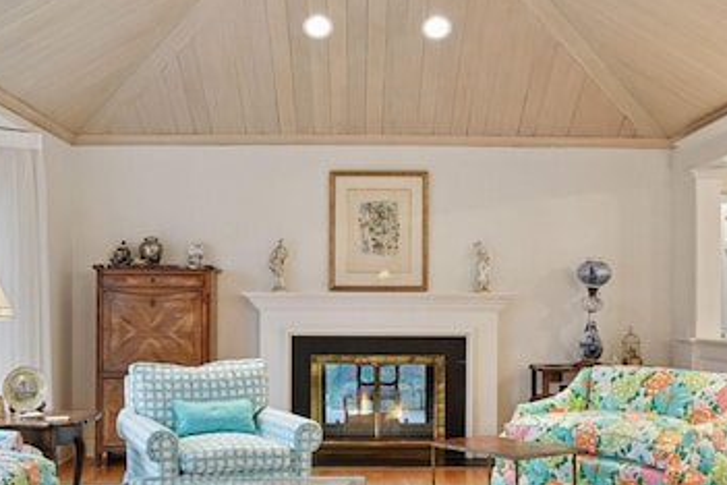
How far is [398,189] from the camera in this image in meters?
7.14

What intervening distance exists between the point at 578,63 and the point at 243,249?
2866 mm

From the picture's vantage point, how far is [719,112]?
6143 millimetres

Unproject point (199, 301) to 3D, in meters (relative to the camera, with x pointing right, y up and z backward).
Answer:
(-1.19, -0.43, -6.57)

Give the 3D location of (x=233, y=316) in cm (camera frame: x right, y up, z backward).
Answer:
(-102, -58, -705)

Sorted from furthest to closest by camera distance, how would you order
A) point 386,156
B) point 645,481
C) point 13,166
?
point 386,156, point 13,166, point 645,481

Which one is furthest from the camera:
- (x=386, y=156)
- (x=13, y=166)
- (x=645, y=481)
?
(x=386, y=156)

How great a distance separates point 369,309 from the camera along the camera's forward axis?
271 inches

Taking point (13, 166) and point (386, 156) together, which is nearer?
point (13, 166)

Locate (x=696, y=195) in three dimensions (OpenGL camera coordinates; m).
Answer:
(2.43, 0.34, -6.62)

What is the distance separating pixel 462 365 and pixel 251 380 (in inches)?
90.9

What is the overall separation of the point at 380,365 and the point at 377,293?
0.56 metres

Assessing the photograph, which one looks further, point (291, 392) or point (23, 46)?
point (291, 392)

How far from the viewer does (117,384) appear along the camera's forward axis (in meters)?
6.45

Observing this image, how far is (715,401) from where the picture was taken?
4.86 meters

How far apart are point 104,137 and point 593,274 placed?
12.8 feet

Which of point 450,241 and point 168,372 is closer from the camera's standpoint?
point 168,372

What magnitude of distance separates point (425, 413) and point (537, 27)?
293cm

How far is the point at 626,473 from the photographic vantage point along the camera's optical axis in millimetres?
4556

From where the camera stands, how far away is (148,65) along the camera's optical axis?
6.57 m

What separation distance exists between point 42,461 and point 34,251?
241 centimetres

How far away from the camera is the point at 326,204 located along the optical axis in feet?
23.4

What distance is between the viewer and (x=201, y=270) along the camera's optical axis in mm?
6597
